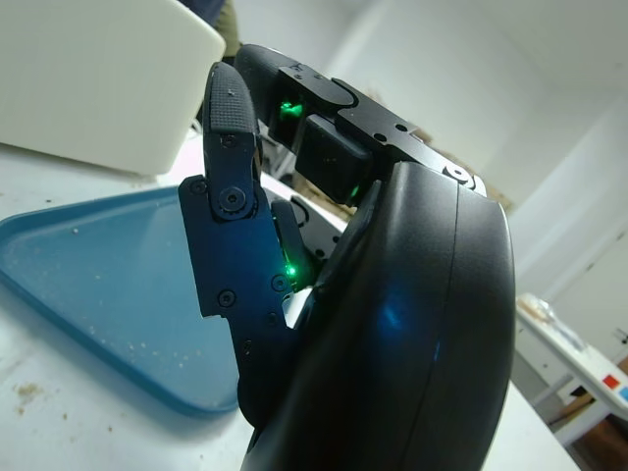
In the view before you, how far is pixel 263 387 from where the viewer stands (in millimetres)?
72

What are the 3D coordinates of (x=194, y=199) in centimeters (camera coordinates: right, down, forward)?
(-2.8, -0.8, 7.5)

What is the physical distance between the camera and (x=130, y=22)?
0.227m

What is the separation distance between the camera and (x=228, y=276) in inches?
2.92

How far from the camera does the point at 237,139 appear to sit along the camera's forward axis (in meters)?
0.077

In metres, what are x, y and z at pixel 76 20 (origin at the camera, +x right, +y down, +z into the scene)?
(-0.161, -0.149, 0.202)

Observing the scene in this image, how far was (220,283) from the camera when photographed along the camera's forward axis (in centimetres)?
7.4

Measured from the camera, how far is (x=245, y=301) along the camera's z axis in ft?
0.242

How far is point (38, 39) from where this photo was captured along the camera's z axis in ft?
0.636

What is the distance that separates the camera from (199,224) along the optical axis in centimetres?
7.5

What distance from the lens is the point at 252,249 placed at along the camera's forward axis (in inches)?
2.94
